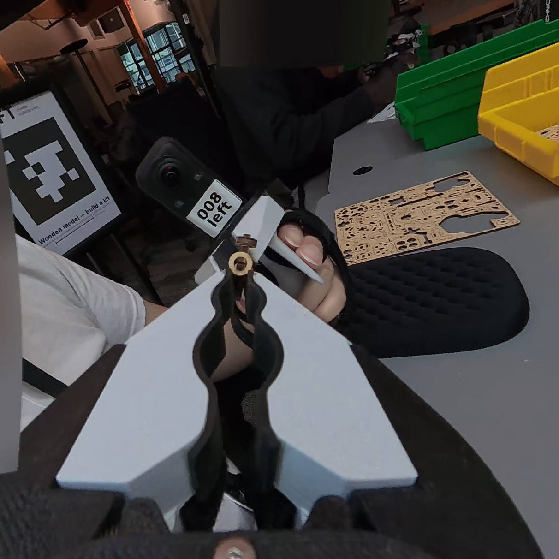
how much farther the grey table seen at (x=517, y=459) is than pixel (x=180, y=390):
14.3 centimeters
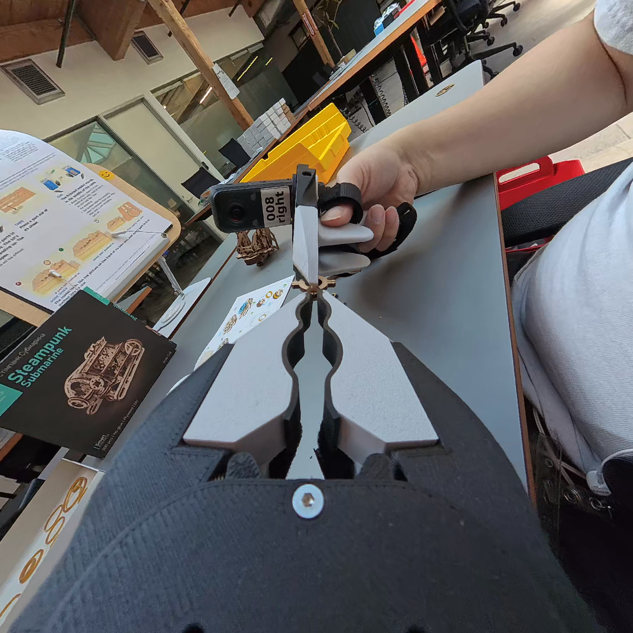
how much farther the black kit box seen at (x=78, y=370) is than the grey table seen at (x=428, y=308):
16.8 centimeters
